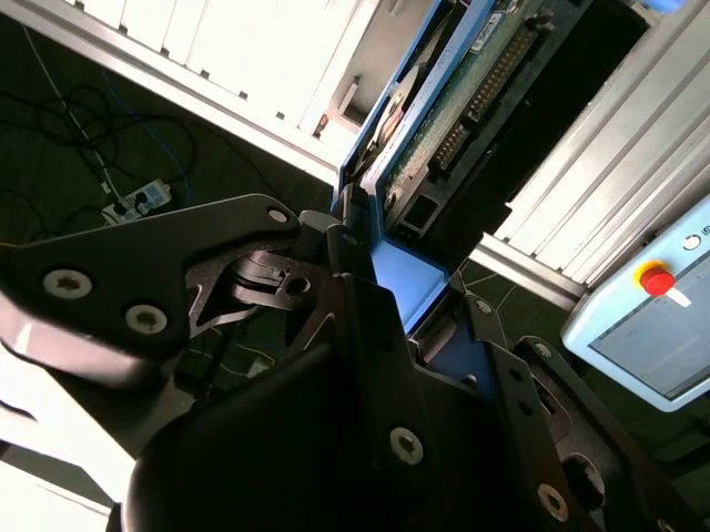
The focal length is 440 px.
1. will need to grip the button at column 657, row 279, how wide is it
Measure in centimetres. Number only.
2.8
2. I'd like the distance from the camera to the button at column 657, row 279. Measure in centimetres. Number only.
45.3
